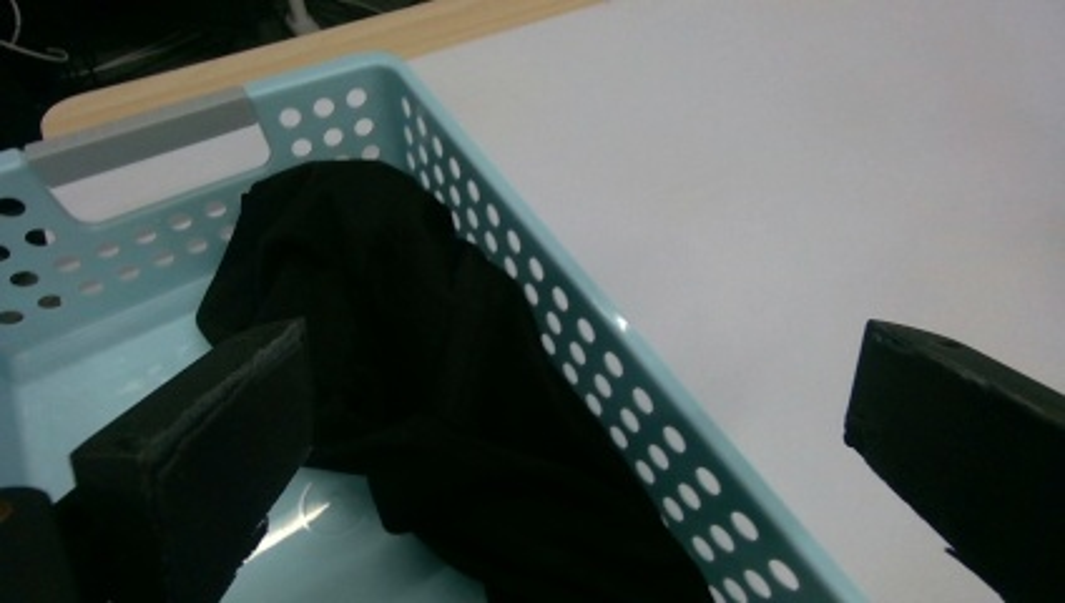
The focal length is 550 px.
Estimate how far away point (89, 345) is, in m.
0.245
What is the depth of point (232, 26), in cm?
145.4
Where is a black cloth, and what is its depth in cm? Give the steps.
Location: (453, 418)
Edges: (369, 484), (539, 346)
Size in pixels = √((539 − 369)² + (484 − 346)²) = 219 px
Actual size ≈ 7.6 cm
Depth = focal length × actual size ÷ size in pixels = 550 × 7.6 ÷ 219 = 19.1 cm
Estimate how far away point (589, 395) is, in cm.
20.3
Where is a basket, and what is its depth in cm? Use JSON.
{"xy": [119, 194], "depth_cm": 29.6}
